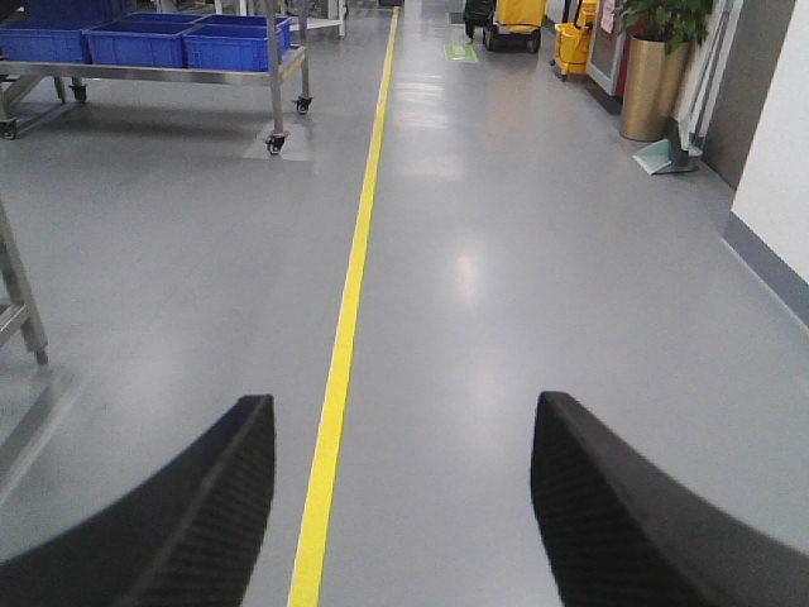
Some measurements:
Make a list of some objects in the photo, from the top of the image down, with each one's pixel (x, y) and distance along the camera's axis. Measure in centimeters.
potted green plant: [663, 30]; 336.7 cm
blue plastic bin: [48, 41]; 309.3 cm
blue plastic bin: [120, 42]; 308.5 cm
blue plastic bin: [210, 47]; 308.7 cm
dust mop: [679, 152]; 315.8 cm

